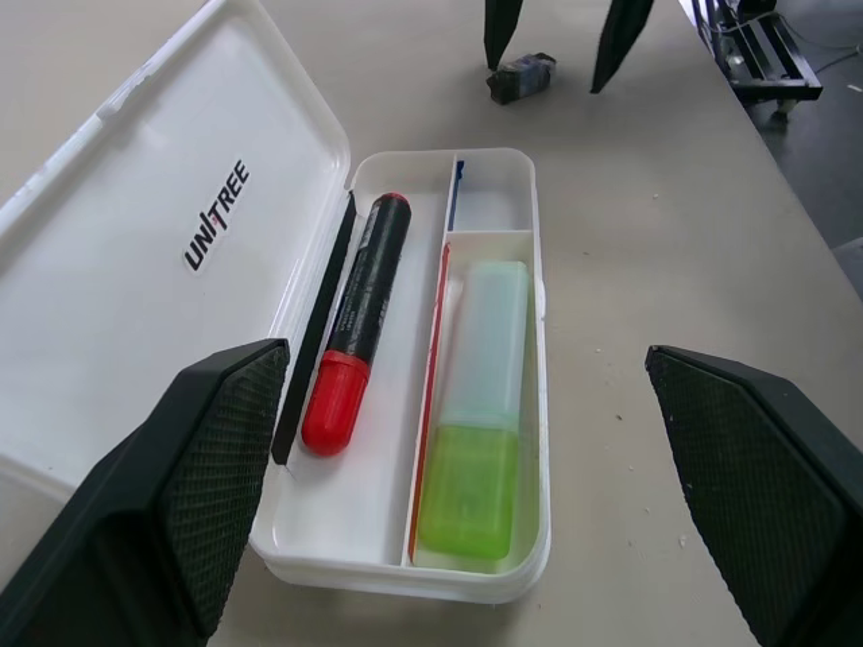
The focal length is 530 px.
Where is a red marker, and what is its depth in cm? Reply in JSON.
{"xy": [345, 363], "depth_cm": 19.0}
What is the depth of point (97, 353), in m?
0.132
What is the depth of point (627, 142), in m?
0.273
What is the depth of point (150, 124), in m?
0.159
